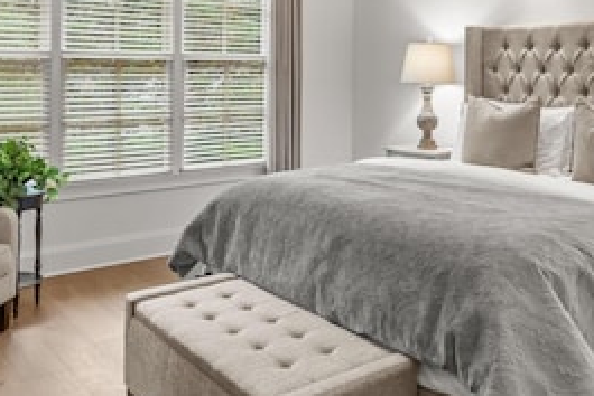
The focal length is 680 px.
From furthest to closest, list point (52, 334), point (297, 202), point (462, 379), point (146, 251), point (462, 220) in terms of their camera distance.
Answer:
point (146, 251) > point (52, 334) > point (297, 202) > point (462, 220) > point (462, 379)

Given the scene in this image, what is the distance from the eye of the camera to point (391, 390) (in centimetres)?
211

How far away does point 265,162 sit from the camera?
18.3 ft

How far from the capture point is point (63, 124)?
4.80 metres

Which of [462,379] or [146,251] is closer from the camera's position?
[462,379]

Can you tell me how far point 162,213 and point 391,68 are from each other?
6.82ft

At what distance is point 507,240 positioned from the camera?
6.91ft

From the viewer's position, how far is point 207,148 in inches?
212

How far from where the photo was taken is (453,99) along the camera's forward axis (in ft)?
16.2

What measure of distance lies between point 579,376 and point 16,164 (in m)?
3.20

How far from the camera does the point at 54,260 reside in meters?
4.83

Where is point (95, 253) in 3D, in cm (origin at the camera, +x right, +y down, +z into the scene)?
(-130, 34, 495)

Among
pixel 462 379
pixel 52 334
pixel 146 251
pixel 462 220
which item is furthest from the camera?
pixel 146 251

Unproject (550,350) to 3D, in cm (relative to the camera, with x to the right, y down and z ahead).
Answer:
(73, 44, 193)

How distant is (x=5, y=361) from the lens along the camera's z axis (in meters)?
3.48

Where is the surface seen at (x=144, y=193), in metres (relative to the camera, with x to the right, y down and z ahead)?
(-1.04, -0.06, 5.11)

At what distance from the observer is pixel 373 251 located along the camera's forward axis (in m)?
2.41

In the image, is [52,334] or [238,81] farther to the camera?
[238,81]

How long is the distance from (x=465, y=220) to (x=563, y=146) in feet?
5.27

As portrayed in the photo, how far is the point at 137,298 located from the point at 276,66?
2.90m

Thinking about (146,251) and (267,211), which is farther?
(146,251)

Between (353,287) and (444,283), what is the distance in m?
0.42

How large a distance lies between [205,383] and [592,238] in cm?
135
